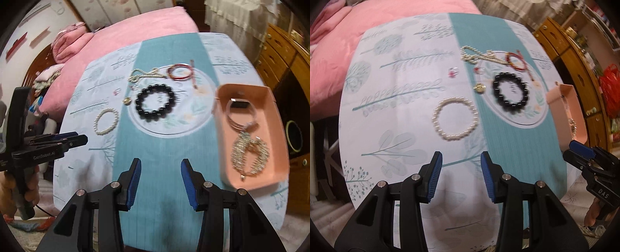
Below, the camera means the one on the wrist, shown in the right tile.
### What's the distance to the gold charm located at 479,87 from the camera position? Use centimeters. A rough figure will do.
21

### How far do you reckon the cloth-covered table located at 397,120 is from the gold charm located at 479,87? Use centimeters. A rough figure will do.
16

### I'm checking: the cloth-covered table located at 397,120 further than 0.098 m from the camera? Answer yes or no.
yes

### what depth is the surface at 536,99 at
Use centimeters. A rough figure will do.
24

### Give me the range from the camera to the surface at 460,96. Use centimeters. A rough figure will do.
21

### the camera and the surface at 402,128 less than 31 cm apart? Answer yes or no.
yes

